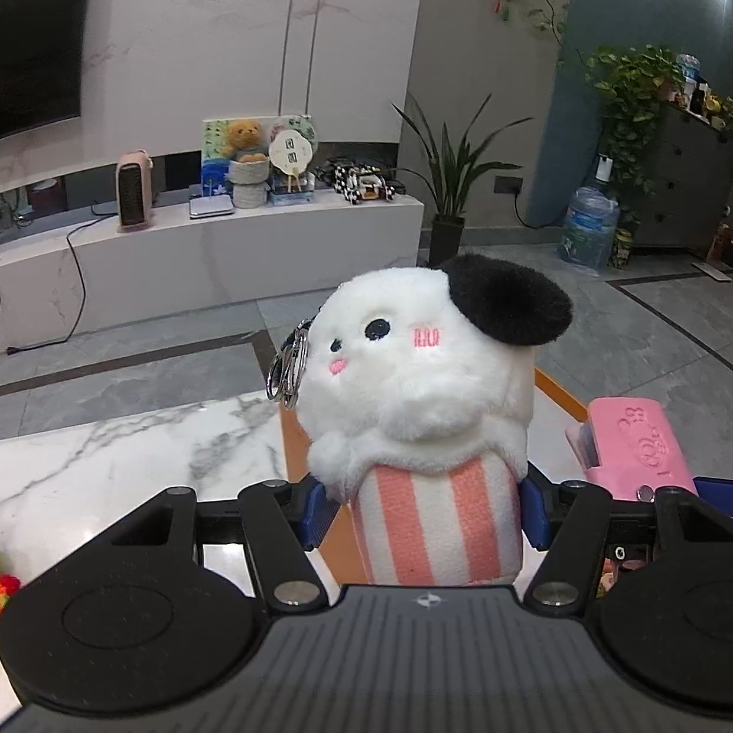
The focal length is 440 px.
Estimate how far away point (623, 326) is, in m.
1.66
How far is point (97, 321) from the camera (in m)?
1.15
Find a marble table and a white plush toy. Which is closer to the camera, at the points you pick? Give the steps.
Marble table: at (101, 456), depth: about 35.3 cm
White plush toy: at (426, 391), depth: about 10.3 cm
Compare the depths: 10.3 < 35.3
Closer to the camera: white plush toy
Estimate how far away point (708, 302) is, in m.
2.10
